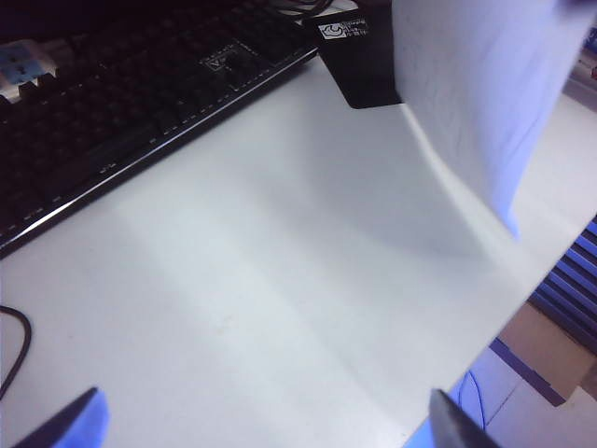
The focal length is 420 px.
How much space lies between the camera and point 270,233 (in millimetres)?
386

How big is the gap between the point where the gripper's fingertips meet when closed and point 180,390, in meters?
0.23

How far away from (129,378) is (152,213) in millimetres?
148

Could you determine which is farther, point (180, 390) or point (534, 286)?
point (534, 286)

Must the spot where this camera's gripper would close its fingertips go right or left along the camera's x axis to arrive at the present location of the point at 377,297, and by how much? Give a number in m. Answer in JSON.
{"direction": "right", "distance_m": 0.069}

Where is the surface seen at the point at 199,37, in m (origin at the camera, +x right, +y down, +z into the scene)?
(-0.122, -0.214, 0.485)

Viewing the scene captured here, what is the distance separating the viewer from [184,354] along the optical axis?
1.021ft

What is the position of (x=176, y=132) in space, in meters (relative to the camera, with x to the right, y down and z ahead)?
(-0.129, -0.092, 0.421)

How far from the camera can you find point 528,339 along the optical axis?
1229mm

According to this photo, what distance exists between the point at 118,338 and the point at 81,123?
0.667ft

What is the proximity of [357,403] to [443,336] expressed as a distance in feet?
0.30

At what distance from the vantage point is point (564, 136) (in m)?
0.52

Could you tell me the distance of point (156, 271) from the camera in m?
0.35

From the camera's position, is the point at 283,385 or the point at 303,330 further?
the point at 303,330

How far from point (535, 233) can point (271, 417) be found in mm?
306

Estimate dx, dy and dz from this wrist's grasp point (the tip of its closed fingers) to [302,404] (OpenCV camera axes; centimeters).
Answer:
(0.7, 8.8, 20.3)

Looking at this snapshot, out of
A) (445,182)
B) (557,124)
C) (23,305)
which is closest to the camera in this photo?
(23,305)

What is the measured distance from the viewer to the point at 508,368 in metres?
1.24

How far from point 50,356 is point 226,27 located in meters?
0.39

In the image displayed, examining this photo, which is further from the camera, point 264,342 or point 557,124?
point 557,124

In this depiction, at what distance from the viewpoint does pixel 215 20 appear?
19.85 inches

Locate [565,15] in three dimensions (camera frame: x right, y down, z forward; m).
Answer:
(0.142, -0.115, 0.231)

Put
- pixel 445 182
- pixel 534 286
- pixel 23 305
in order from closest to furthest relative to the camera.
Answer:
pixel 23 305, pixel 534 286, pixel 445 182

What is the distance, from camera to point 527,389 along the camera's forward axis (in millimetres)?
1205

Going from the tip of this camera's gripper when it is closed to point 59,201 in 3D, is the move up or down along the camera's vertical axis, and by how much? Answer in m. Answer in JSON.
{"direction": "up", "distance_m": 0.058}

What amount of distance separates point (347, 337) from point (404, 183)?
7.36 inches

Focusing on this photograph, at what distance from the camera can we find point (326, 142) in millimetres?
471
